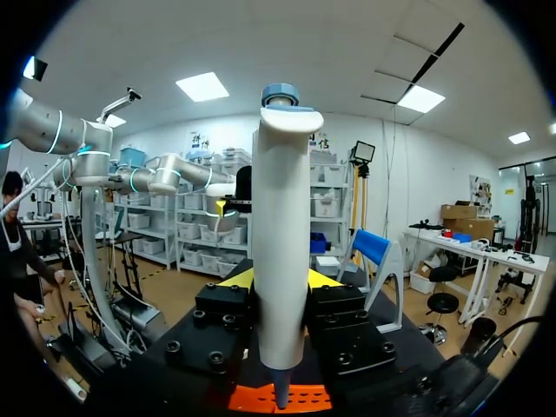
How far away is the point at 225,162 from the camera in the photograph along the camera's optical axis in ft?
7.47

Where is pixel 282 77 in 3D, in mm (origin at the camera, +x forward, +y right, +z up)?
(1876, 11, 1542)

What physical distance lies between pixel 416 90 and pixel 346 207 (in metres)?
1.97

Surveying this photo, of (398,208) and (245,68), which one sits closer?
(245,68)

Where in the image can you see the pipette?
(280, 218)

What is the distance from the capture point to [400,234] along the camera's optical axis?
2551 millimetres

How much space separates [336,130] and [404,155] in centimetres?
129.2

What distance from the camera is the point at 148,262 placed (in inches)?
94.80

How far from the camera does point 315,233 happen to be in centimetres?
261.7

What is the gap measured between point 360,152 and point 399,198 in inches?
53.62

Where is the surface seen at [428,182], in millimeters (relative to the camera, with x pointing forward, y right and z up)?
(2524, 2665, 384)

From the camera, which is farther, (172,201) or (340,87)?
(172,201)

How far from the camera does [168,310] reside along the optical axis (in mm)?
1322

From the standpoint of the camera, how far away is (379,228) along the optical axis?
2578mm

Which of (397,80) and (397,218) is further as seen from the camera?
(397,218)

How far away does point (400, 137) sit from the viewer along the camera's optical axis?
2597 mm

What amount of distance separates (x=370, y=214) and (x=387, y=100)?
1.76 meters

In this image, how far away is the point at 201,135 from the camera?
113.99 inches
